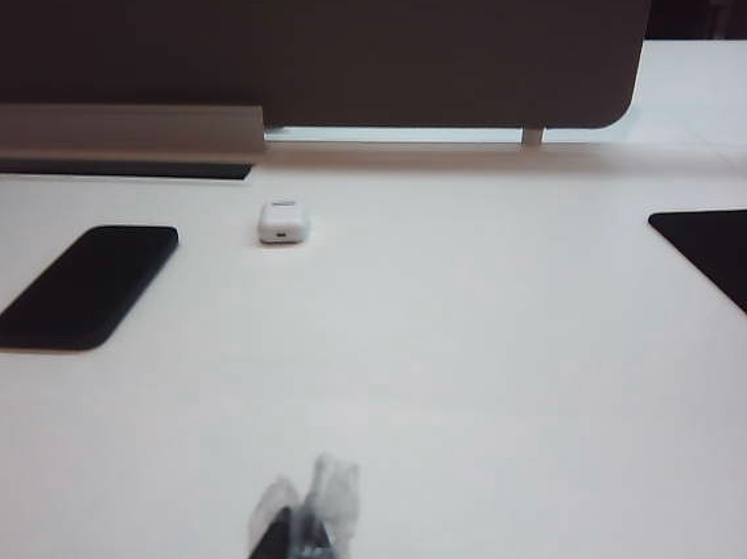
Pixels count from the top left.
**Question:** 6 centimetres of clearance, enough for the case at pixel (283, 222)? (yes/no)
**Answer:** yes

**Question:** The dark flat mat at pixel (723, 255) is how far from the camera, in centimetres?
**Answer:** 47.3 centimetres

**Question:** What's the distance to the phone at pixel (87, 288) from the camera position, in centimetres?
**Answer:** 44.1 centimetres

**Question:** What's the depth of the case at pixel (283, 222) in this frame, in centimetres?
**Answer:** 50.9 centimetres

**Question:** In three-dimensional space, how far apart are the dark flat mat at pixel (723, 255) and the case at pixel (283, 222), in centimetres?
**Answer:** 35.4 centimetres

